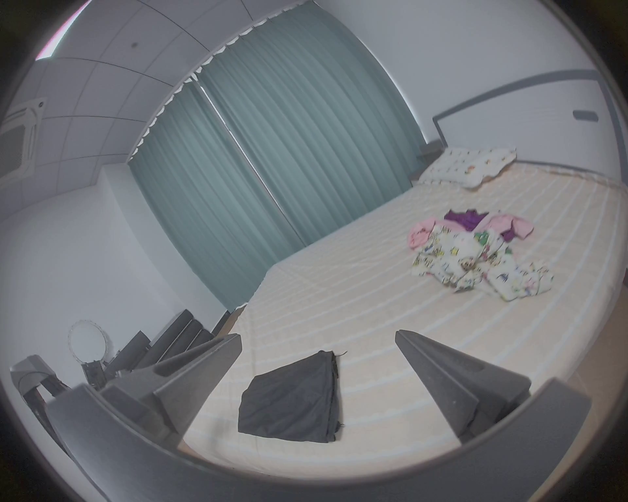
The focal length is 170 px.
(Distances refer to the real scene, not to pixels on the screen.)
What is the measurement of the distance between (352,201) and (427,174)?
0.758 meters

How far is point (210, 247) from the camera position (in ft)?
6.569

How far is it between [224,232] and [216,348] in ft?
7.009

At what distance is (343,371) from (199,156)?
2.290 m

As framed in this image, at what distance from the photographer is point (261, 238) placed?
1.912 meters

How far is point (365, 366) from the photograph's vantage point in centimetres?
35.4

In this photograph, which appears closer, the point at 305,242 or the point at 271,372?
the point at 271,372

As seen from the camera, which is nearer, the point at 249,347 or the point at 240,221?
the point at 249,347

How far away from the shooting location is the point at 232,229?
189.4 cm

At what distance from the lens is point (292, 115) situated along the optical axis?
1369mm

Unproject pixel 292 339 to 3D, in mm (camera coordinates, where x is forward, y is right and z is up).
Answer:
(583, -80, -327)

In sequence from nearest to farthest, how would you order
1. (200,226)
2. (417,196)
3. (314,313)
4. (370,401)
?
(370,401), (314,313), (417,196), (200,226)

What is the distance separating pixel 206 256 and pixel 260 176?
1.308 metres

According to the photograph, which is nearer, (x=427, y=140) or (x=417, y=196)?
(x=417, y=196)

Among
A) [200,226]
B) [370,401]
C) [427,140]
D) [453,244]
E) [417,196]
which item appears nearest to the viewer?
[370,401]

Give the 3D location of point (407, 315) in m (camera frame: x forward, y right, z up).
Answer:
(0.410, 0.255, -0.174)

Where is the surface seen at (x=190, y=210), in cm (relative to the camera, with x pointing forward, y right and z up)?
(181.5, -156.0, 51.4)

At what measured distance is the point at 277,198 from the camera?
1.708 m

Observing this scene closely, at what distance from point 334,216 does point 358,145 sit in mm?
756

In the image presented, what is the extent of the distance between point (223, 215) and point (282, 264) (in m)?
1.004

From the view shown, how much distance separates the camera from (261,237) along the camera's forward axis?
1908 millimetres

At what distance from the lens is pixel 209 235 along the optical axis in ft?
6.354

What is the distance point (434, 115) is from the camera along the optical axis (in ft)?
3.286
